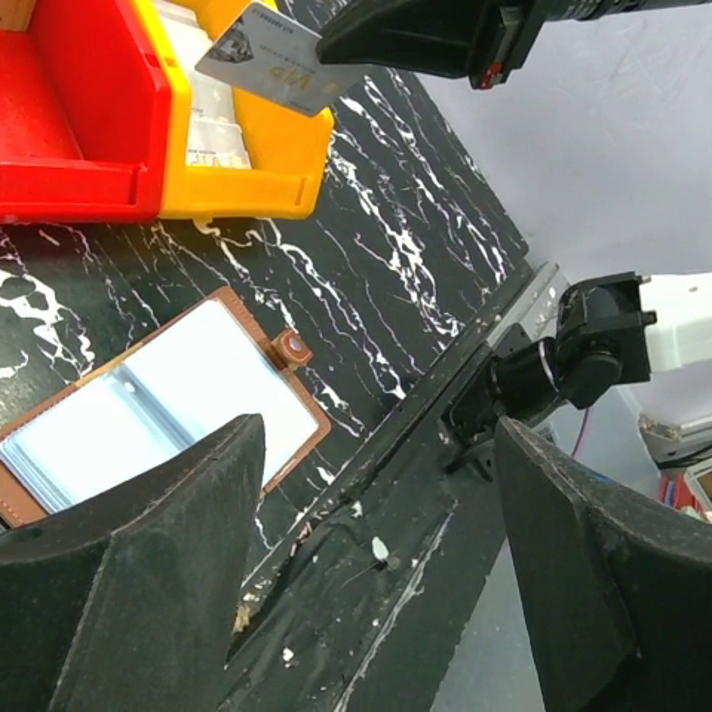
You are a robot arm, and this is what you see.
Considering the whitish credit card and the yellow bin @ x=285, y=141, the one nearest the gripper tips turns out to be the whitish credit card.
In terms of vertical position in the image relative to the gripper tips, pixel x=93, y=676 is further down.
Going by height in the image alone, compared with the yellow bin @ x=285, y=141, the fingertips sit lower.
